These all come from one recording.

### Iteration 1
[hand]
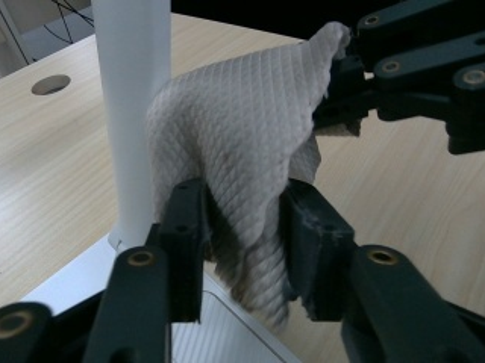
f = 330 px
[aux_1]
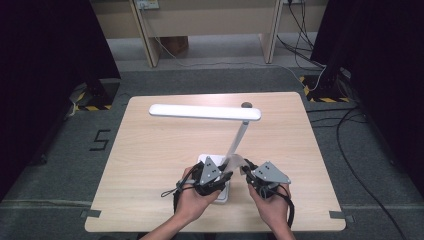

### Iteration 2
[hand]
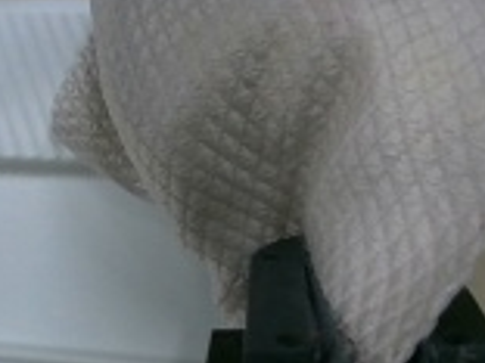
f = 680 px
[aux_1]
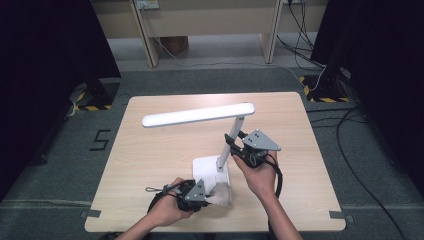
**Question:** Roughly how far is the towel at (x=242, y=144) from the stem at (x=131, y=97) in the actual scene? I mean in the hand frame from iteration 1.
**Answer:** about 2.4in

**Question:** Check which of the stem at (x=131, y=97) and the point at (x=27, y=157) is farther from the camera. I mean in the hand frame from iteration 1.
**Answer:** the point at (x=27, y=157)

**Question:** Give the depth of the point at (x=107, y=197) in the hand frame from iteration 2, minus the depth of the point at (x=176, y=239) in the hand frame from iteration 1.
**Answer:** 2.7in

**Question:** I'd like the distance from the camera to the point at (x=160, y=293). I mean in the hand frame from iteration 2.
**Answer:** about 5.1in

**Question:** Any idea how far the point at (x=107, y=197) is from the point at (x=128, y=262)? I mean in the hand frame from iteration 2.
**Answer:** about 0.6in

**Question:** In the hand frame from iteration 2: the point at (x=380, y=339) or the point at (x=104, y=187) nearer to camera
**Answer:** the point at (x=380, y=339)

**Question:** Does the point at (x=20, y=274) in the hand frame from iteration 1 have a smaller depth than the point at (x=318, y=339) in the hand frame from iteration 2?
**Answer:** no

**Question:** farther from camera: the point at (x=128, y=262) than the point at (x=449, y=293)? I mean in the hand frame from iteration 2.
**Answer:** yes

